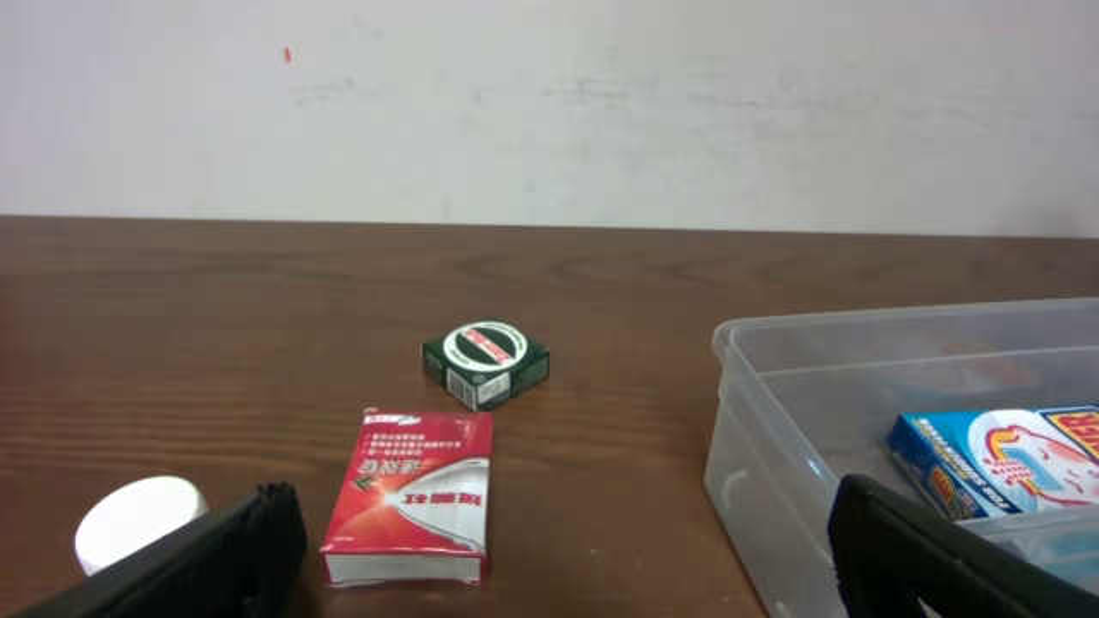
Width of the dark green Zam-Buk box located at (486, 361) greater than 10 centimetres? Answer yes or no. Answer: no
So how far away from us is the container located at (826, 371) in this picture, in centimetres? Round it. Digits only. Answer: 31
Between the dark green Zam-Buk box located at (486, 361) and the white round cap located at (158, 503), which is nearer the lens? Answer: white round cap
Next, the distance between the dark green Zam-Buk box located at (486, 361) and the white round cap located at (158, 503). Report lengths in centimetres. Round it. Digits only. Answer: 21
